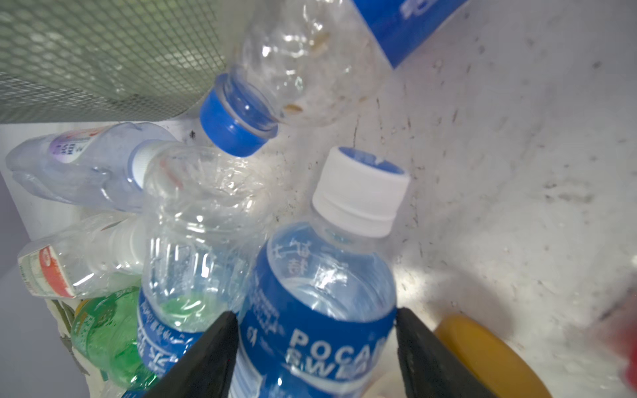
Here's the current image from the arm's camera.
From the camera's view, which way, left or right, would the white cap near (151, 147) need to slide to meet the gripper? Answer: Right.
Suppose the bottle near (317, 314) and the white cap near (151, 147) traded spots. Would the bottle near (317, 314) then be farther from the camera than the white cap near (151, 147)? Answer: Yes.
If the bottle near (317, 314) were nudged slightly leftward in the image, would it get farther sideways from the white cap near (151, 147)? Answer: No.
